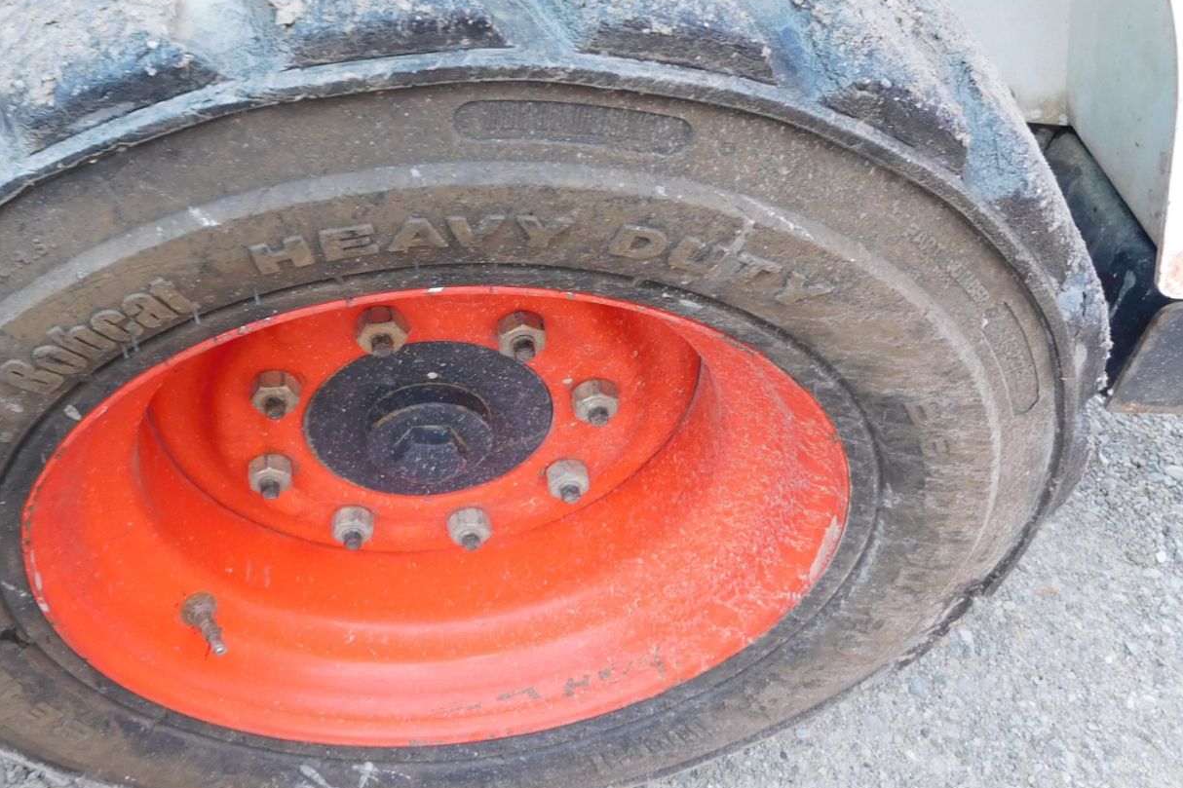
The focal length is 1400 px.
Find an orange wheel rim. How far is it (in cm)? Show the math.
Location: (409, 585)
Edges: (27, 563), (847, 490)
Size in pixels = sqrt((847 - 27)^2 + (563 - 490)^2) = 823 px
Physical size ≈ 52.5 cm
Depth = focal length * physical size / size in pixels = 1400 * 52.5 / 823 = 89.3 cm
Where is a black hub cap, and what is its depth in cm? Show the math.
Location: (428, 419)
Edges: (304, 431), (553, 406)
Size in pixels = sqrt((553 - 304)^2 + (431 - 406)^2) = 250 px
Physical size ≈ 15.2 cm
Depth = focal length * physical size / size in pixels = 1400 * 15.2 / 250 = 85.1 cm
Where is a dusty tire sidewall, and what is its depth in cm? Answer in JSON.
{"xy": [355, 213], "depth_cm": 60.0}
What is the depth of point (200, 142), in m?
0.58
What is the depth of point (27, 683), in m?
0.78
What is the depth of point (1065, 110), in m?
0.85
